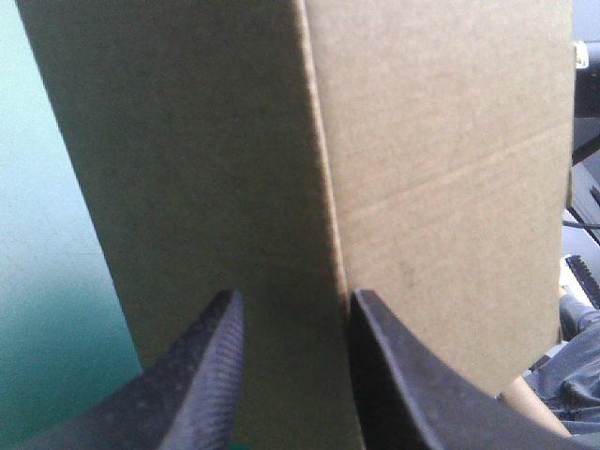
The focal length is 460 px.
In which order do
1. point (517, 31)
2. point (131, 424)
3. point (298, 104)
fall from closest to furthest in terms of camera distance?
1. point (131, 424)
2. point (298, 104)
3. point (517, 31)

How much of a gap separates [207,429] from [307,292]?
0.050 m

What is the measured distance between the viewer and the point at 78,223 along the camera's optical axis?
16.43 inches

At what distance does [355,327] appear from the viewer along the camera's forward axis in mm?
108

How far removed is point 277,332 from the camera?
13.5 cm

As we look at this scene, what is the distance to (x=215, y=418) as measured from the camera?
84 mm

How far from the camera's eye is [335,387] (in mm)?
128

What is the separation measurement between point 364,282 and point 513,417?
58mm

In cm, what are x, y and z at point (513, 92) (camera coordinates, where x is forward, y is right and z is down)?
(15.4, 7.1, -3.6)

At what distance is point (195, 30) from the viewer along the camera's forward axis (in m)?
0.115

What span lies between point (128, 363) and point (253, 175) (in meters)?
0.320

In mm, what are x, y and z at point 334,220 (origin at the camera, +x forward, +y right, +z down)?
(111, 9, 5)

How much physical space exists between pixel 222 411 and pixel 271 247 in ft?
0.144

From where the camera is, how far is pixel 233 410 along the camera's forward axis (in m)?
0.104

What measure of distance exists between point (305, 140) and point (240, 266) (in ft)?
0.157

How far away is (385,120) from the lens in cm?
11.8

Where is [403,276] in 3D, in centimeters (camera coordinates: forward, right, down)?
(13.4, 3.1, 2.1)

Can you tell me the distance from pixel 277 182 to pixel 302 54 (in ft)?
0.104

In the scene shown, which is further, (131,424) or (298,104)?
(298,104)

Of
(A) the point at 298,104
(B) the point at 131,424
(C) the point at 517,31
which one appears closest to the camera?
(B) the point at 131,424

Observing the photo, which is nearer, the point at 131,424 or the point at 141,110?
the point at 131,424

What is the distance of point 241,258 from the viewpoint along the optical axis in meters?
0.134

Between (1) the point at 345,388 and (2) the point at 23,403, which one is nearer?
(1) the point at 345,388
